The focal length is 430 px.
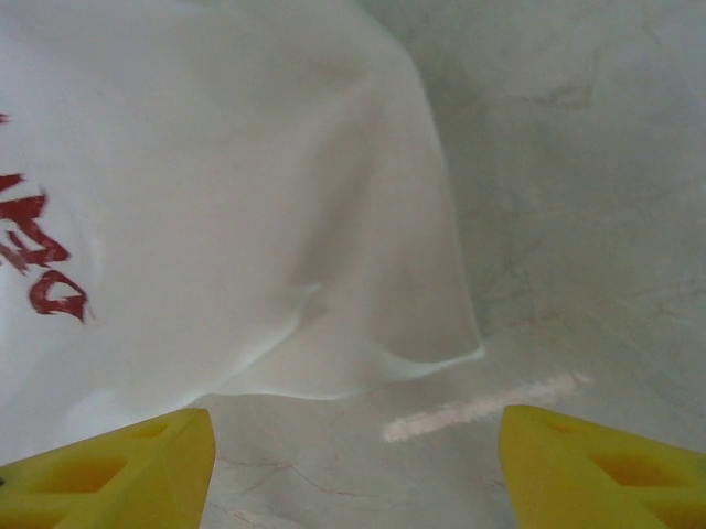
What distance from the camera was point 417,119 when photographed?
10.7 cm

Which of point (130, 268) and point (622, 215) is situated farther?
point (130, 268)

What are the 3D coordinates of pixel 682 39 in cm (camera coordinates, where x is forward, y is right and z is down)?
(8.0, 6.2, -4.2)

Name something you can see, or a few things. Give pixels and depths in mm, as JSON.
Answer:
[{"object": "bare desk", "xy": [574, 165], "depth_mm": 94}]

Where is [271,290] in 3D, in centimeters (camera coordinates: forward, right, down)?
(14.3, -2.5, 0.8)

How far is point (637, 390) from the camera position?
99 millimetres

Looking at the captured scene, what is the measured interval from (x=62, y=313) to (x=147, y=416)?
67mm

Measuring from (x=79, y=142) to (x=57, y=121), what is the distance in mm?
15

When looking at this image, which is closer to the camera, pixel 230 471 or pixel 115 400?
pixel 230 471

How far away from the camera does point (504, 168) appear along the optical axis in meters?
0.101

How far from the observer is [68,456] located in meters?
0.071

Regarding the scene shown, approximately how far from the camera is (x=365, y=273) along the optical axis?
12.5 cm

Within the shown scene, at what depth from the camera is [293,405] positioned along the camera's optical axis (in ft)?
0.497

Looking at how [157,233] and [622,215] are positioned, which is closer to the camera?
[622,215]

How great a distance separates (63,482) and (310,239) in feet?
0.270

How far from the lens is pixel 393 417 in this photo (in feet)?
0.439

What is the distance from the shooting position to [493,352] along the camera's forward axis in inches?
4.46

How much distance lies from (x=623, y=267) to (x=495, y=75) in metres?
0.051
